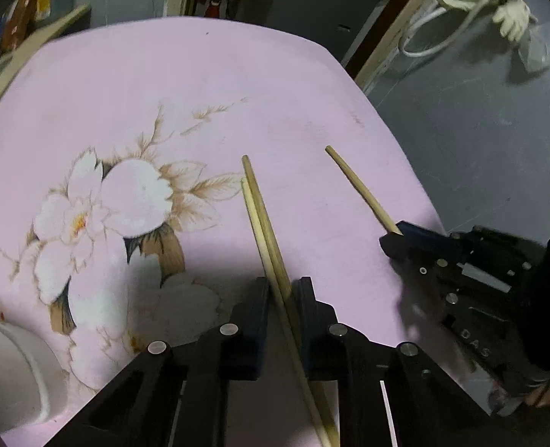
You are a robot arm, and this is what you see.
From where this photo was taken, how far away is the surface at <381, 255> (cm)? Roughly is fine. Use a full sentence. The surface at <381, 255> is at a depth of 16 centimeters.
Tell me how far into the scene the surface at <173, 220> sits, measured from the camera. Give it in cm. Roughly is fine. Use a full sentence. In camera coordinates, the surface at <173, 220> has a depth of 13 centimeters.
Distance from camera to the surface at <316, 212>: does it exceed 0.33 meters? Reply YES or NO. NO.
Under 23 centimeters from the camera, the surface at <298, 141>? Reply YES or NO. YES.
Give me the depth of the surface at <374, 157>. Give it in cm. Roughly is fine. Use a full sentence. The surface at <374, 157> sits 20 centimeters from the camera.
